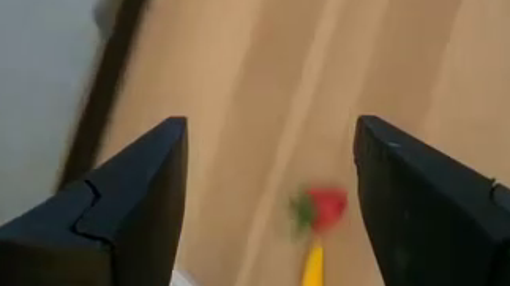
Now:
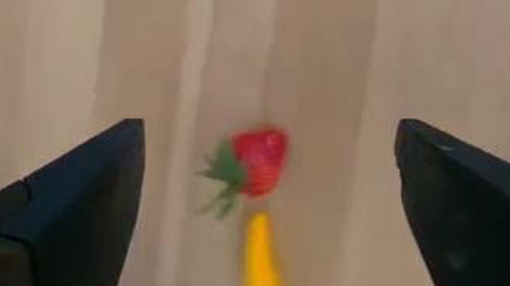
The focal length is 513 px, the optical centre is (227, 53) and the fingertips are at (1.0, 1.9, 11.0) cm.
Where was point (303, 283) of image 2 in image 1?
out of view
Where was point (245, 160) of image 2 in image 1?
[317, 206]
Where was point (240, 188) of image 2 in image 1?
[309, 225]
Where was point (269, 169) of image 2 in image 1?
[332, 214]
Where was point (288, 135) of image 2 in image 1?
[349, 195]
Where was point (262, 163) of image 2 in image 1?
[328, 210]
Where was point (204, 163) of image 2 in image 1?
[288, 204]
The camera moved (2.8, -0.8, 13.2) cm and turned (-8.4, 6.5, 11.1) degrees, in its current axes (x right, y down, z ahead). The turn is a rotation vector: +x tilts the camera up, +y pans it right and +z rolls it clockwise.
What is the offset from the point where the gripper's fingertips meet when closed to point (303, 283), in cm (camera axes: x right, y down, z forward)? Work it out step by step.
Same point in image 1: out of view, so can't triangulate
Depth by eye ≈ 26.3 cm
Right of the camera ≈ 4.0 cm
Down from the camera ≈ 11.9 cm
Offset = (right, down, depth) - fingertips = (4.0, 11.9, 26.3) - (1.0, 1.9, 11.0) = (3.0, 10.0, 15.3) cm
Between the fingers? no
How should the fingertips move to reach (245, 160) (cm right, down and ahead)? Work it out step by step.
Same point in image 1: (317, 206)
Lens distortion: small
Without the rotation = (317, 206) rotated by (8.4, -6.5, -11.1) degrees = (276, 112)
Disparity in y = 112 - 160 = -48 px
Pixels from centre = 112 - 53 = 59 px
Depth = (focal length × move down - pixels from centre × move ahead) / disparity = (513 × (-0.8) - 59 × 13.2) / (-48) = (-410.4 - 778.8) / (-48) = -1189.2 / (-48) = 24.8 cm
Right of the camera = (x - centre x) × depth / focal length = (245 - 227) × 24.8 / 513 = 0.9 cm
Down from the camera = (y - centre y) × depth / focal length = (160 - 53) × 24.8 / 513 = 5.2 cm
Offset = (right, down, depth) - fingertips = (0.9, 5.2, 24.8) - (1.0, 1.9, 11.0) = (-0.1, 3.3, 13.8) cm
Between the fingers? no
